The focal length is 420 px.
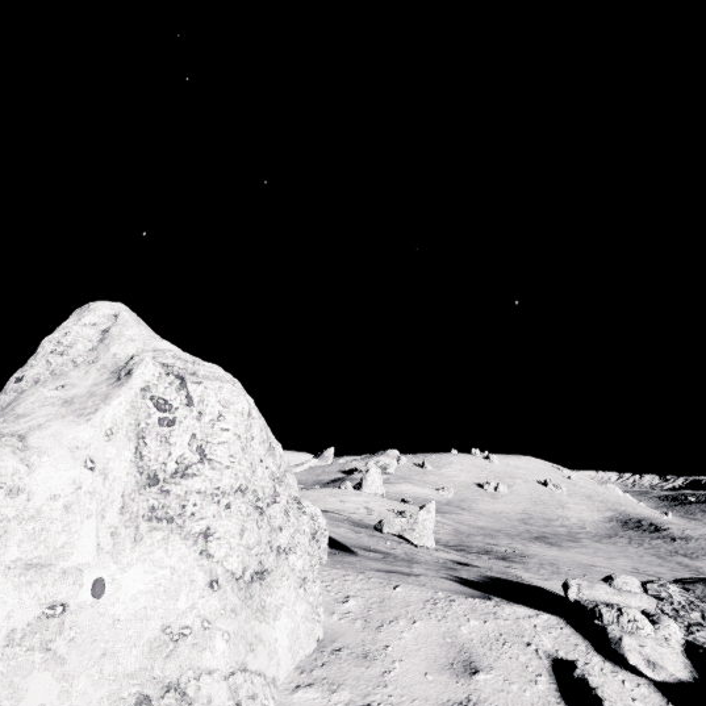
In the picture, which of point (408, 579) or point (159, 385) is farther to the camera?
point (408, 579)

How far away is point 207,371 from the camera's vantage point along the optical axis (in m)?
3.02

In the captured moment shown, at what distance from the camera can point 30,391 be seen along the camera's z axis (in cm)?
283

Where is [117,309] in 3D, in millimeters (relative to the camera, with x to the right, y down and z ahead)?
(-2035, -347, 3667)

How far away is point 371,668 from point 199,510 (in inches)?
63.6

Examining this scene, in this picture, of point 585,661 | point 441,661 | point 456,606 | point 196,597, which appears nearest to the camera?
point 196,597

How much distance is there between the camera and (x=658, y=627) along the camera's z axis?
10.8ft

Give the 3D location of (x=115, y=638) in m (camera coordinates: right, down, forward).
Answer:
(-1.15, 1.39, 1.95)

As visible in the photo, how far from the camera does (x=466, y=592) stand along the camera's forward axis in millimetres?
4200

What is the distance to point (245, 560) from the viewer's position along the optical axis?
2.53 m

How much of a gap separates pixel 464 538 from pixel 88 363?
37994mm

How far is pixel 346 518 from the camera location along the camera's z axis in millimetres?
9433

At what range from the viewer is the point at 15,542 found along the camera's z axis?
5.76ft

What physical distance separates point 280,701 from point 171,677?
723 millimetres

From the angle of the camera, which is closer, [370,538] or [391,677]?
[391,677]

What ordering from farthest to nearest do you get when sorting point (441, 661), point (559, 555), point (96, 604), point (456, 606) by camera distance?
point (559, 555)
point (456, 606)
point (441, 661)
point (96, 604)

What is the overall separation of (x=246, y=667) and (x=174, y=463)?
1208 millimetres

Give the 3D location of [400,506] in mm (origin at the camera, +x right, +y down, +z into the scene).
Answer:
(4885, 16225, 42623)

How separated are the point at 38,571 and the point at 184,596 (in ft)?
2.30

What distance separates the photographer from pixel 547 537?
59.3 meters

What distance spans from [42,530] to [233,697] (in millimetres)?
1261

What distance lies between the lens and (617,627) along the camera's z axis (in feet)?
10.9

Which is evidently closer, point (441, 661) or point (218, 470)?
point (218, 470)
